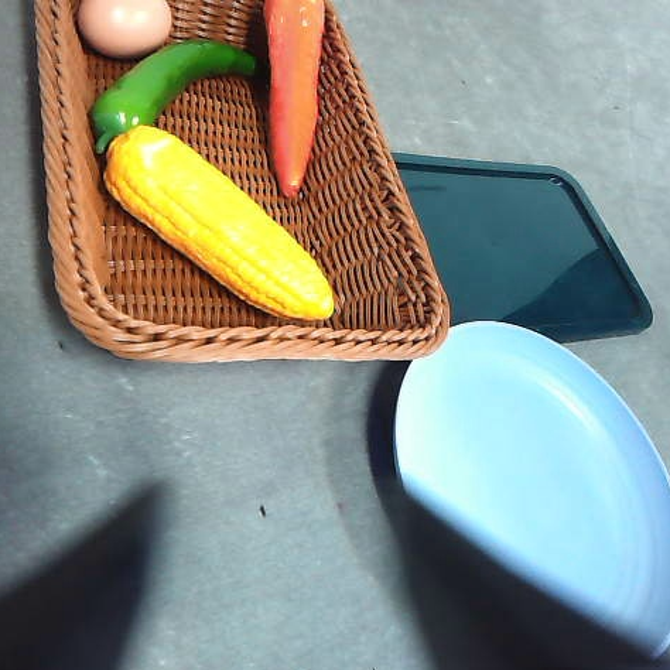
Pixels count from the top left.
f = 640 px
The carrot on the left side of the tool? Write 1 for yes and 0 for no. 0
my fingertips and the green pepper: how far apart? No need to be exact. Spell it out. thirty-one centimetres
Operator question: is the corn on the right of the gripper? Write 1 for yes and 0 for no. 0
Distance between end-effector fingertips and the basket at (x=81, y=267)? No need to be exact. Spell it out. seventeen centimetres
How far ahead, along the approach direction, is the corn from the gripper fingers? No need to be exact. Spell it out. twenty-one centimetres
